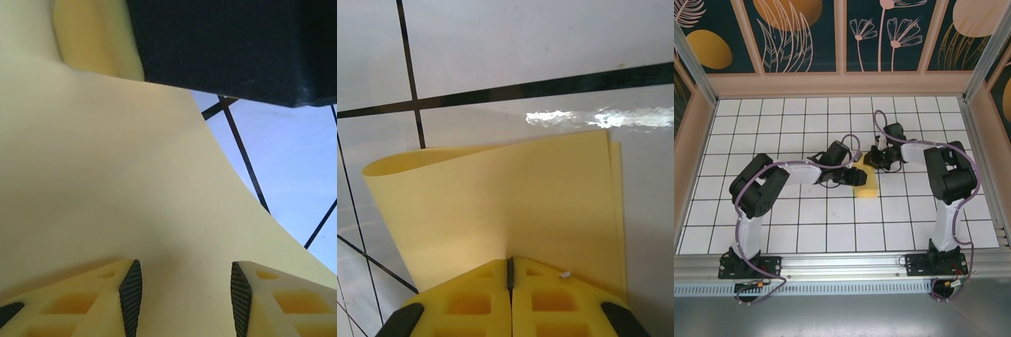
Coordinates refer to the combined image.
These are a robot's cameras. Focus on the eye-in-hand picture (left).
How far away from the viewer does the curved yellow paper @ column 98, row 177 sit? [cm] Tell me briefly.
Maybe 9.1 centimeters.
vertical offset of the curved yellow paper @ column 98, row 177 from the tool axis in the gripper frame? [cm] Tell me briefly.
A correction of 3.0 centimeters up.
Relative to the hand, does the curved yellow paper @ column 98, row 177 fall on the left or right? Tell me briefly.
Pretty sure it's left.
